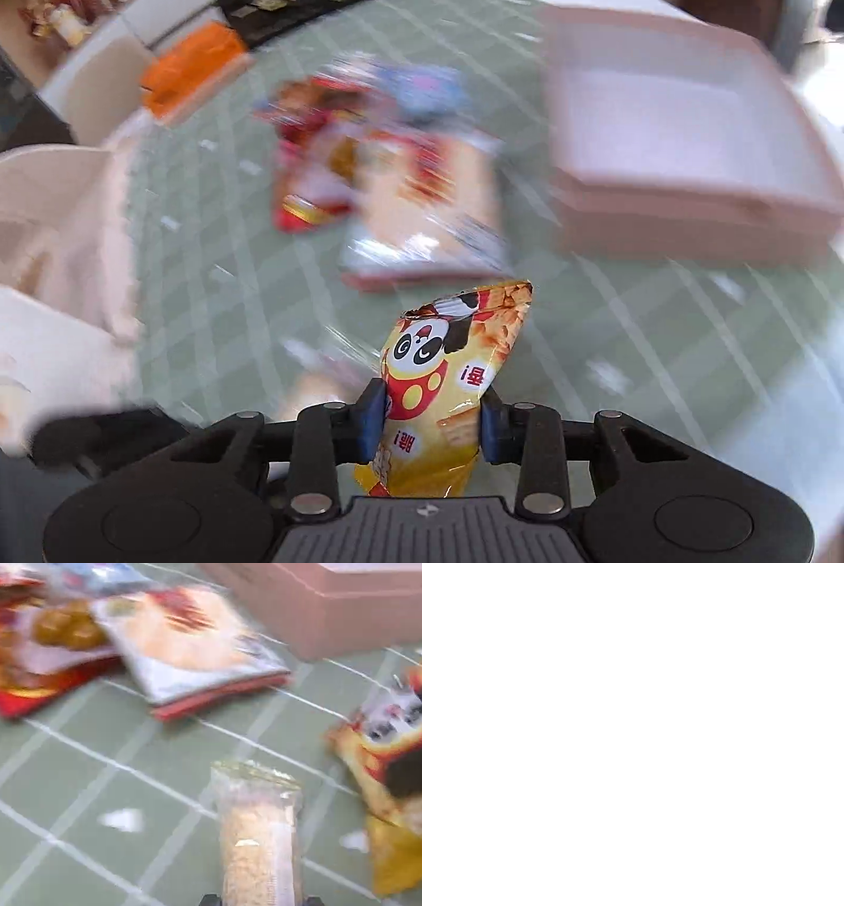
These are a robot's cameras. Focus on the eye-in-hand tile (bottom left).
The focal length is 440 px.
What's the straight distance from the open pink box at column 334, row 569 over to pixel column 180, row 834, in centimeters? Looks like 17.8 cm.
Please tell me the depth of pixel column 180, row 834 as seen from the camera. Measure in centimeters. Roughly 18.9 cm.
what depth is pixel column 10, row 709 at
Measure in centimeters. 22.5 cm.
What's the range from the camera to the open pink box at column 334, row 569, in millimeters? 249 mm from the camera.
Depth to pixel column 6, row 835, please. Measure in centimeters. I'd say 18.2 cm.
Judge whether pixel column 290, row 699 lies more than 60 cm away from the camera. no
